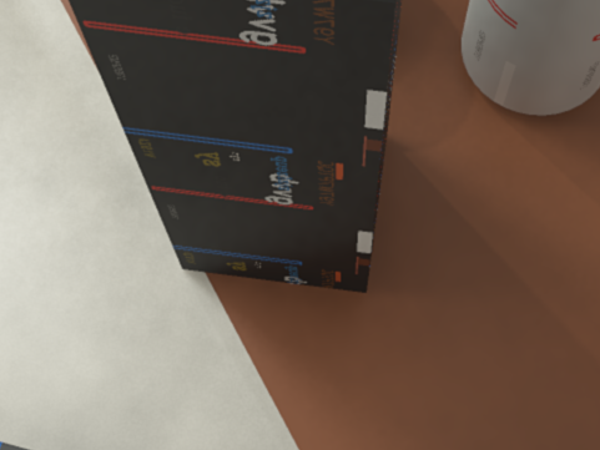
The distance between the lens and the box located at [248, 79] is 279 millimetres.
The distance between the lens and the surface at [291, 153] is 320 millimetres.
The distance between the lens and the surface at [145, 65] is 280 millimetres.
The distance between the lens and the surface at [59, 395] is 432 millimetres.
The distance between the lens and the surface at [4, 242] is 454 millimetres.
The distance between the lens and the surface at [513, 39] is 413 millimetres.
